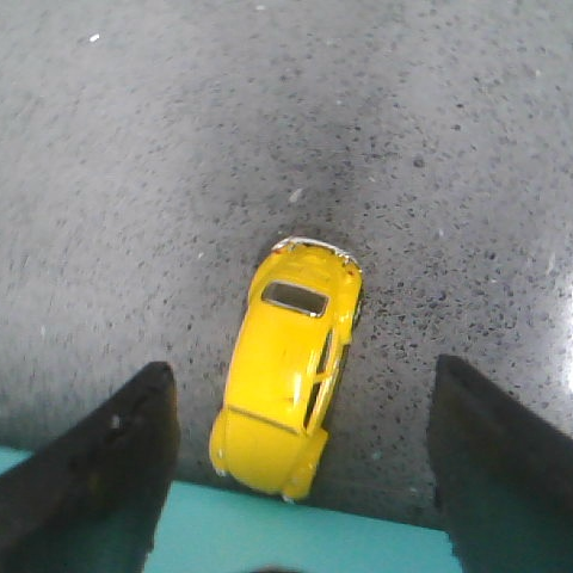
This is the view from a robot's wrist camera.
horizontal and vertical fingertip correction for the yellow beetle seen at (269,438) ... 1cm left; 7cm down
forward distance from fingertips along the tool axis to the yellow beetle seen at (269,438) ... 9cm
